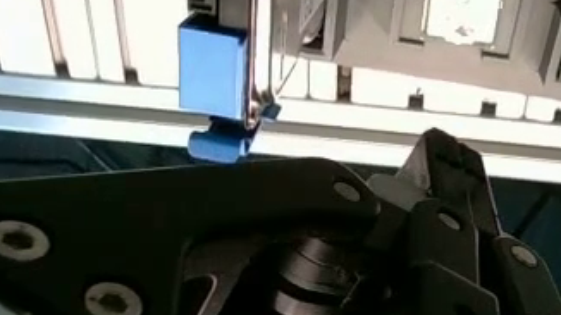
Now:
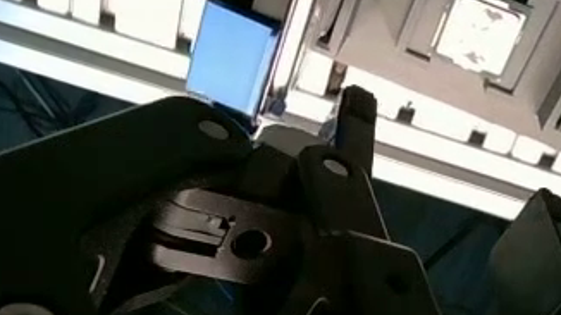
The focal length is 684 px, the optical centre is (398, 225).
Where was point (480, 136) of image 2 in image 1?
[491, 106]
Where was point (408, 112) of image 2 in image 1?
[418, 98]
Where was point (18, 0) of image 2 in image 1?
[54, 76]
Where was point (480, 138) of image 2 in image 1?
[492, 108]
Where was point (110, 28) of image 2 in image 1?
[135, 82]
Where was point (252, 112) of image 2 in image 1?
[242, 118]
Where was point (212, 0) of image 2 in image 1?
[184, 26]
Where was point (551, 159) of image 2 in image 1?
out of view
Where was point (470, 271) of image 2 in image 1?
[547, 252]
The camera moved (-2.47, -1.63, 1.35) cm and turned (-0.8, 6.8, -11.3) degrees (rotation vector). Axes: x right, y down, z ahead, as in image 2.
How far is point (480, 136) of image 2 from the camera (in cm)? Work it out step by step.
Match in image 1: (491, 106)
Lens distortion: small
Corrected for the turn = (491, 106) rotated by (0.8, -6.8, 11.3) degrees = (432, 110)
Disparity in x = 432 - 480 = -48 px
Pixels from centre = 432 - 398 = 34 px
Depth = (focal length * move right - pixels from centre * move ahead) / disparity = (684 * (-2.47) - 34 * 1.35) / (-48) = (-1689.48 - 45.9) / (-48) = -1735.38 / (-48) = 36.2 cm
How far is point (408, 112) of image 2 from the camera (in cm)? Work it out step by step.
Match in image 1: (418, 98)
Lens distortion: small
Corrected for the turn = (418, 98) rotated by (0.8, -6.8, 11.3) degrees = (363, 86)
Disparity in x = 363 - 408 = -45 px
Pixels from centre = 363 - 398 = -35 px
Depth = (focal length * move right - pixels from centre * move ahead) / disparity = (684 * (-2.47) - (-35) * 1.35) / (-45) = (-1689.48 - (-47.25)) / (-45) = -1642.23 / (-45) = 36.5 cm
